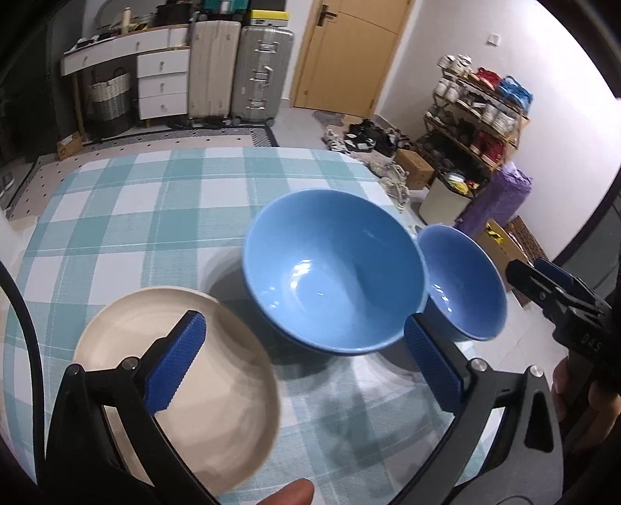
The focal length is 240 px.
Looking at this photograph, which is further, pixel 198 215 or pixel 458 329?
pixel 198 215

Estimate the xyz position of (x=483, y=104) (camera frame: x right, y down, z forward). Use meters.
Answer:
(1.416, -1.115, 1.234)

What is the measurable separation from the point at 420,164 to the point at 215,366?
167.7 cm

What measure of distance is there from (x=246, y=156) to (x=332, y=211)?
0.264 meters

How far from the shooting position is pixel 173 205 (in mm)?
317

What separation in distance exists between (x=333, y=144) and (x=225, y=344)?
1.675 m

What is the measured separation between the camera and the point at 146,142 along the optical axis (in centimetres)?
125.9

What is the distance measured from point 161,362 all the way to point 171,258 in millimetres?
234

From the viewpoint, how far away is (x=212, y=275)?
0.263 metres

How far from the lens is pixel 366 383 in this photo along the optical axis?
219mm

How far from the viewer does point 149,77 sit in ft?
3.598

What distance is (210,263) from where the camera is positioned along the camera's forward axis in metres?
0.272

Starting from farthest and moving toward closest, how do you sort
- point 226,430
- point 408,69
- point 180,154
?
point 408,69, point 180,154, point 226,430

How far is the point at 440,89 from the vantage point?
1516 millimetres

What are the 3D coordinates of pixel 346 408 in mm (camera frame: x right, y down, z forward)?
(41, 170, 197)

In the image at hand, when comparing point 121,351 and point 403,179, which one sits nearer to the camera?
point 121,351

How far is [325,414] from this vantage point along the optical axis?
0.190m
